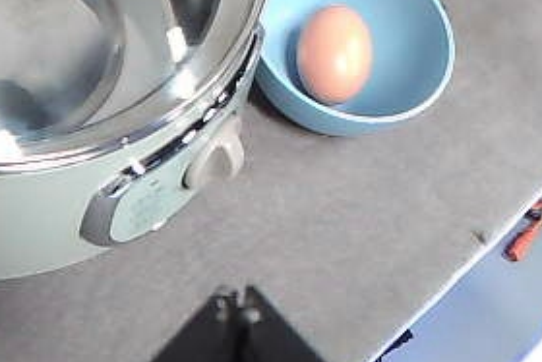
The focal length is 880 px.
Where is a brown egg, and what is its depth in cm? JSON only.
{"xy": [335, 41], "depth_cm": 48.9}
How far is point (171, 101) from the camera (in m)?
0.344
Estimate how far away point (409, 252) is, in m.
0.487
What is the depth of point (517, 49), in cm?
57.1
